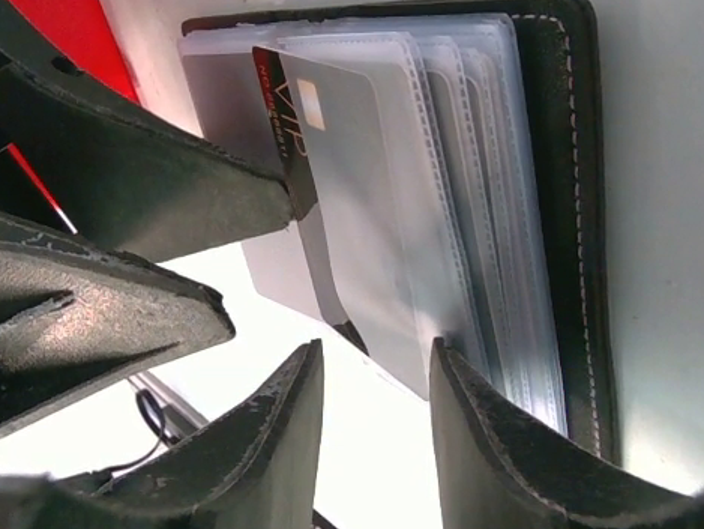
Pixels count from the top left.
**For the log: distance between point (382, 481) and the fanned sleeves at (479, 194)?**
approximately 6.8 inches

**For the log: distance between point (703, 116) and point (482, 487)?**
approximately 2.4 inches

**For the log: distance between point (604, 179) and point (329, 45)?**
approximately 2.5 inches

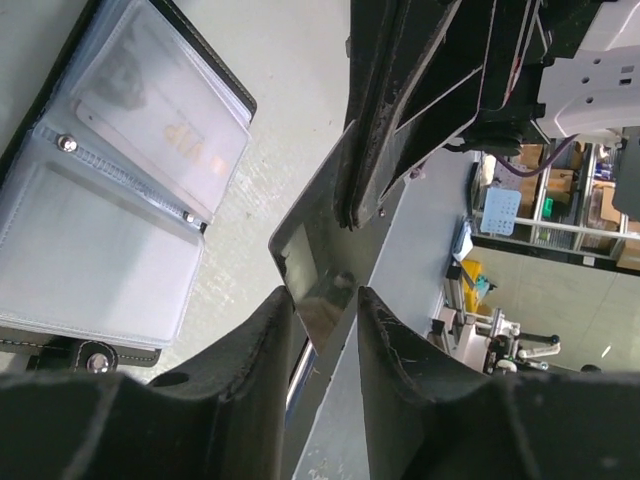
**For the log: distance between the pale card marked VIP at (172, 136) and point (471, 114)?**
approximately 5.2 inches

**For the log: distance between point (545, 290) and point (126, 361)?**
approximately 180.3 inches

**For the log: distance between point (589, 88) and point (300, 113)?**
approximately 9.9 inches

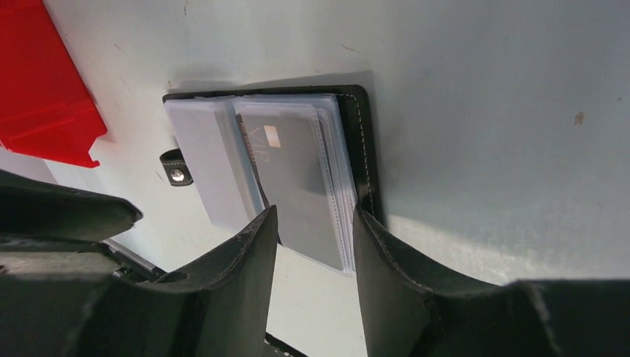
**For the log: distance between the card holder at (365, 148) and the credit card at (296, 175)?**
approximately 1.6 inches

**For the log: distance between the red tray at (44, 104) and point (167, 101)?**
approximately 6.3 inches

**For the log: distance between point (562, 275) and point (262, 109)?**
approximately 5.5 inches

